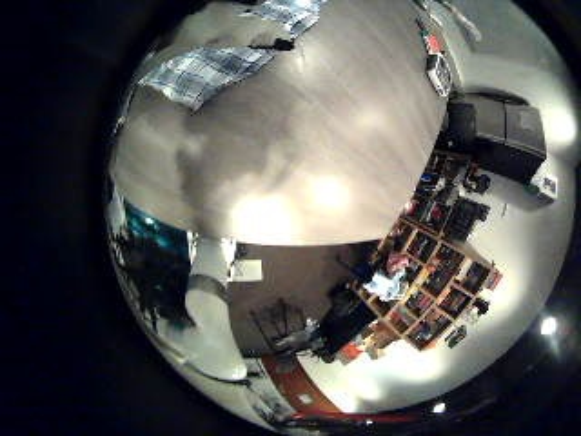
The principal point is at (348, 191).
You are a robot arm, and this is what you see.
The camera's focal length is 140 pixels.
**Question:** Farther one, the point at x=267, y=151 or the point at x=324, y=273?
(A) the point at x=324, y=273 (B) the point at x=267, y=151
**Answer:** A

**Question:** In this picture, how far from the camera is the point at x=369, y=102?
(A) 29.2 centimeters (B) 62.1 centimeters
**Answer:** A

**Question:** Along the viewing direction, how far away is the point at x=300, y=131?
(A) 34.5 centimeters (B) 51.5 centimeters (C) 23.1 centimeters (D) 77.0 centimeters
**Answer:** C

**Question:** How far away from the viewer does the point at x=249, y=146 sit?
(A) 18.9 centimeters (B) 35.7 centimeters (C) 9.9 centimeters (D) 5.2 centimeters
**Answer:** A

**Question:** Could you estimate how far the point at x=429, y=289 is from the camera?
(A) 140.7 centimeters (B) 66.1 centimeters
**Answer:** A

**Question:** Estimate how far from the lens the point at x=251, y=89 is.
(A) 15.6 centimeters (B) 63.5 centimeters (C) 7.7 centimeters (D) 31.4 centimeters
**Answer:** A

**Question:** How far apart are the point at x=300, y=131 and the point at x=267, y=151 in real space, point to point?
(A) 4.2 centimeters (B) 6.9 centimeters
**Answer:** B

